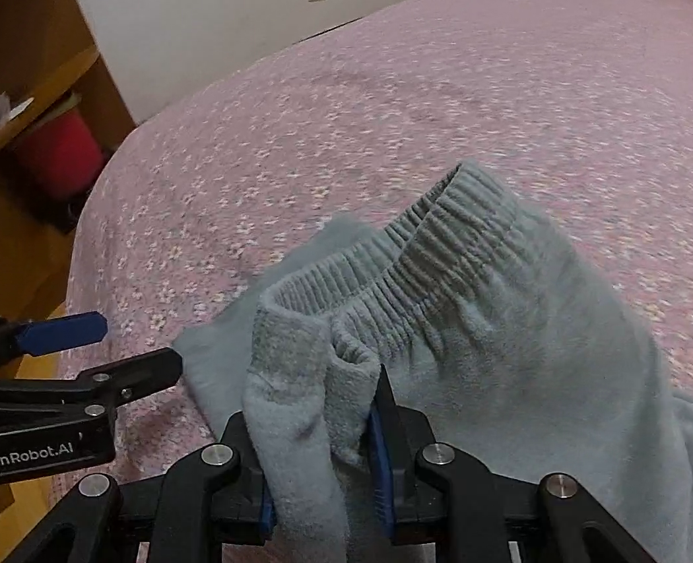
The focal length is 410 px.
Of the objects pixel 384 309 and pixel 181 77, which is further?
pixel 181 77

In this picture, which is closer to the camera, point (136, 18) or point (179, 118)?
point (179, 118)

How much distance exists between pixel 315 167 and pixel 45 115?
94.9cm

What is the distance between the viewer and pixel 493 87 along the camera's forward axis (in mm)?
340

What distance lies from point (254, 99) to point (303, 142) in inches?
4.48

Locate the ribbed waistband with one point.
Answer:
(422, 239)

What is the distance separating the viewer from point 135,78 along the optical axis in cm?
114.5

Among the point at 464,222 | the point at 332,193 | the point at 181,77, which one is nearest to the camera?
the point at 464,222

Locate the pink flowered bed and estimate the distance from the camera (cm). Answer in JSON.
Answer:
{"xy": [627, 107], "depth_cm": 30.6}

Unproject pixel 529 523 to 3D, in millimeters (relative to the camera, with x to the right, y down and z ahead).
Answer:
(36, 46, 63)

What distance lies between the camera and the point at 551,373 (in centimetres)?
13.4

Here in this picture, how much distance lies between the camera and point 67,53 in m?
0.836

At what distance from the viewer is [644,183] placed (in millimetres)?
246

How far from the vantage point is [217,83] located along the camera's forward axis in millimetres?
429

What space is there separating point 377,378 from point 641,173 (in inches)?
11.60

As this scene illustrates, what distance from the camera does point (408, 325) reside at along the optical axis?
0.139m

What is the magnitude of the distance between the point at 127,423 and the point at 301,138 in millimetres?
254

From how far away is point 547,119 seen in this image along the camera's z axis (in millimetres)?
302

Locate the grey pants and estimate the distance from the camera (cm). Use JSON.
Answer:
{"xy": [515, 358], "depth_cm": 13.6}

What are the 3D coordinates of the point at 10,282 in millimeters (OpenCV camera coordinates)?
(-910, 7, 829)
